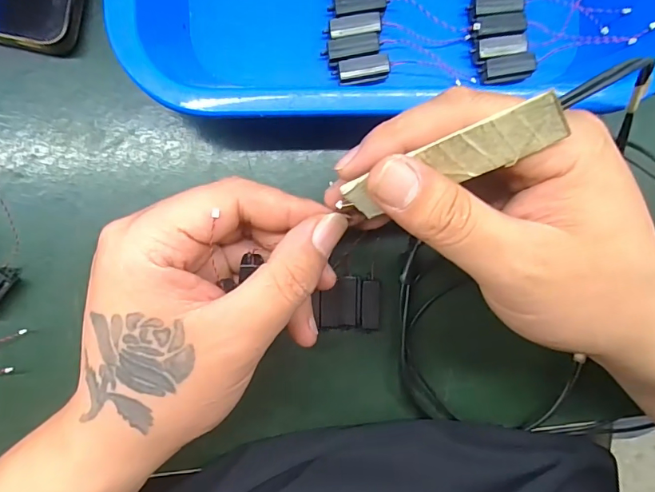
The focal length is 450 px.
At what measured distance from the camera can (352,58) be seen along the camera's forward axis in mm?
232

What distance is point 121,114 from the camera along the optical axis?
9.37 inches

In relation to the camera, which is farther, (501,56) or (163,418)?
(501,56)

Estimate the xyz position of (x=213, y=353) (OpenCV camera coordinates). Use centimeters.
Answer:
(-4.3, 4.0, 16.8)

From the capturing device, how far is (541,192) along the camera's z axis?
0.165 metres

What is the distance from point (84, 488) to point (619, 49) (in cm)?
31.8

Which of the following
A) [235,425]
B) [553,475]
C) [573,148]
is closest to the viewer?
[573,148]

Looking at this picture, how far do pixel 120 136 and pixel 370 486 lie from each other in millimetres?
223

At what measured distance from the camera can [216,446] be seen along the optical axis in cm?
25.1

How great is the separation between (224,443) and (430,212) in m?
0.182

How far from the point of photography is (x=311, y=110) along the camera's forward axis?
0.200 metres

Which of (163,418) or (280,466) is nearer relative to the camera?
(163,418)

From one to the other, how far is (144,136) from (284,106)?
8.9 centimetres

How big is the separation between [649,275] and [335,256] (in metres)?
0.136

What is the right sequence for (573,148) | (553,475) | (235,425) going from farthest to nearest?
(235,425) > (553,475) > (573,148)

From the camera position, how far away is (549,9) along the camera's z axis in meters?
0.241

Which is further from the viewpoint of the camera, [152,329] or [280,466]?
[280,466]

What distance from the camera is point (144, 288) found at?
0.541 ft

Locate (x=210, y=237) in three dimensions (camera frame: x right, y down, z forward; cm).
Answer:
(-4.6, -0.3, 17.4)

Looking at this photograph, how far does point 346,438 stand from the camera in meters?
0.245

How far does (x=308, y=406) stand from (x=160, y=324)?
124 mm

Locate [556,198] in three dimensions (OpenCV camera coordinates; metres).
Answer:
(0.083, -0.017, 0.162)

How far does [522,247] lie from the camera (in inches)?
6.14
